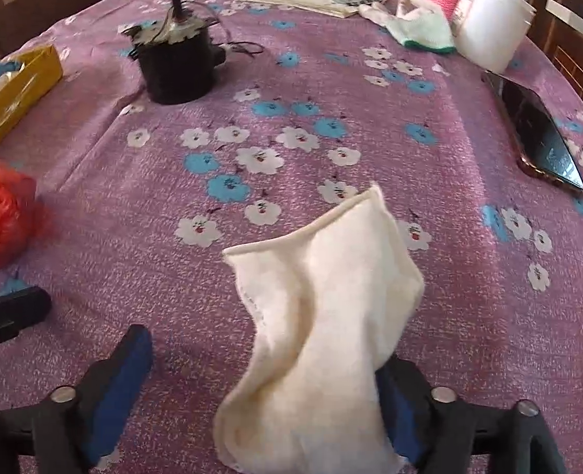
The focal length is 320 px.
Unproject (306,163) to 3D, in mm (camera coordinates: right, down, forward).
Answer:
(9, -41, 176)

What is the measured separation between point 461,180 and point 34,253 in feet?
0.82

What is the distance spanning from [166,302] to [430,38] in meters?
0.35

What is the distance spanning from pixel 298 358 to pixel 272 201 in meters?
0.09

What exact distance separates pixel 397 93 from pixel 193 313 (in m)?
0.22

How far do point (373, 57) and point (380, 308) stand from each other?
0.857 ft

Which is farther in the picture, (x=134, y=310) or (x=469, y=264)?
(x=469, y=264)

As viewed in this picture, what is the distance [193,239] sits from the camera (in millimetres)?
145

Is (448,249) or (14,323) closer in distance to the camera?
(14,323)

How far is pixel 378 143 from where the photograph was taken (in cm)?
19.1

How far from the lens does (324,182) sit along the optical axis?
0.555 ft

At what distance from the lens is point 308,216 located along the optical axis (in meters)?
0.15

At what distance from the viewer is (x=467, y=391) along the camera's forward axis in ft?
0.36

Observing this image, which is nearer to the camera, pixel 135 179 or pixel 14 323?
pixel 14 323

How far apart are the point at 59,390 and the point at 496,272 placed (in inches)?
7.35

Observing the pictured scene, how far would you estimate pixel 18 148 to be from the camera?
0.19 m

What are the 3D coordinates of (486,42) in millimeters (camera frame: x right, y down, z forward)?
(222, -211, 258)

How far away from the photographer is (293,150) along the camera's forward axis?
0.18m

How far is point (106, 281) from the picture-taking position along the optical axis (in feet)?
0.42

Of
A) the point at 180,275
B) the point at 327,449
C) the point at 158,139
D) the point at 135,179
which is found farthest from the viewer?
the point at 158,139

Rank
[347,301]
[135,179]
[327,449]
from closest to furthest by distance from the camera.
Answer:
[327,449]
[347,301]
[135,179]

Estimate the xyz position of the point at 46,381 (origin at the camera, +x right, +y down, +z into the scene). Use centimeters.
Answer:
(-10.4, 6.3, 9.8)

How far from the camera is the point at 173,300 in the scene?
0.13m
